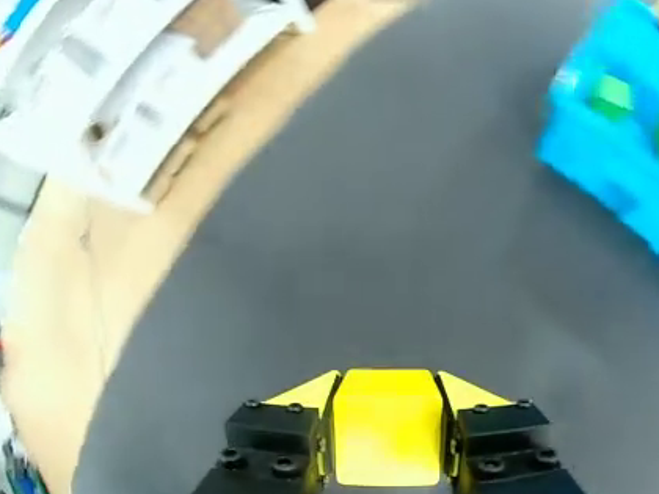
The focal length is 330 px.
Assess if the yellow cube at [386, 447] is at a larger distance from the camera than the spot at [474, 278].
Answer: no
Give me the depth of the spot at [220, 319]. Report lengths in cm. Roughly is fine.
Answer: Around 25 centimeters.
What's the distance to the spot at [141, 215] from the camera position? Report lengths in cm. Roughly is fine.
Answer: Around 133 centimeters.
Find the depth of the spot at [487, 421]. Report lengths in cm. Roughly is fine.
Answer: Looks like 8 centimeters.
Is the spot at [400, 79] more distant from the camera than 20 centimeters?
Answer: yes
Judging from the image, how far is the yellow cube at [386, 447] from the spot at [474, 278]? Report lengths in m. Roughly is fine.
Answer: Just about 0.13 meters.
